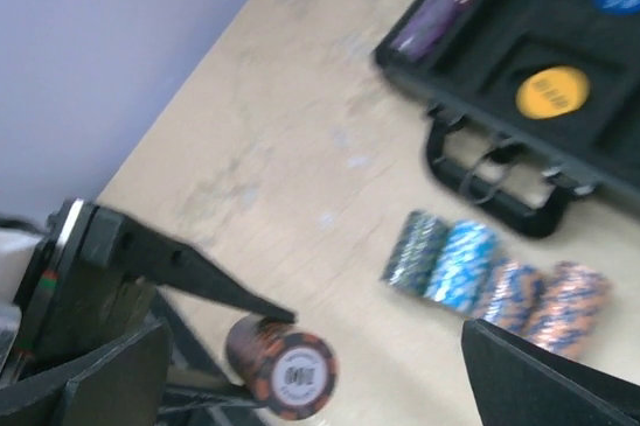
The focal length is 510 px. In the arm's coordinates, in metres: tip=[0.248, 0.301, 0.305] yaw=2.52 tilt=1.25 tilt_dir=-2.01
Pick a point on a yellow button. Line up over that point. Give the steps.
Yellow button: at (554, 92)
Going straight down, the gripper lands at: (506, 404)
Error right in the picture ≈ 0.085 m
Error up in the picture ≈ 0.230 m
Picture right, in the arm's axes = (cos(yaw), sin(yaw)) = (cos(2.52), sin(2.52)) = (-0.813, 0.582)
Picture up, in the arm's axes = (-sin(yaw), cos(yaw)) = (-0.582, -0.813)
Move = error right · picture right + error up · picture up = 0.085 · (-0.813, 0.582) + 0.230 · (-0.582, -0.813) = (-0.203, -0.138) m
Goal = tip + move = (0.248, 0.301) + (-0.203, -0.138) = (0.045, 0.163) m
Distance to move = √((-0.203)² + (-0.138)²) = 0.245 m
Lined up to begin with (within 0.02 m)? 0.245 ≥ 0.02, so no
